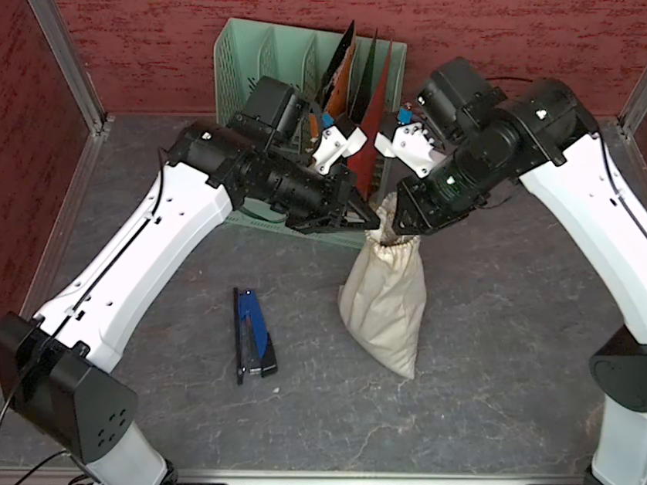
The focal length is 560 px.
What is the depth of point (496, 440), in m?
0.822
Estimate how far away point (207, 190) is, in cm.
50.3
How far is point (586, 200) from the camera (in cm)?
46.6
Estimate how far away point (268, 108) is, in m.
0.585
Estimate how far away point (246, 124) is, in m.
0.588
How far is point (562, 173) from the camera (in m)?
0.465
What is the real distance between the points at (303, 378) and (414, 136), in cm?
45.4
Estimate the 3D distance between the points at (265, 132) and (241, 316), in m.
0.438
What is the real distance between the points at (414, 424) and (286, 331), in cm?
24.6
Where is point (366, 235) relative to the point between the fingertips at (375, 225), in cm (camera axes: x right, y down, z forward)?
-1.3, 1.1, -1.8
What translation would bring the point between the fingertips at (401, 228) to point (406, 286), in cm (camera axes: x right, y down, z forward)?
1.4, 8.6, 5.7
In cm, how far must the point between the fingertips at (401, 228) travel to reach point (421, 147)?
11.8
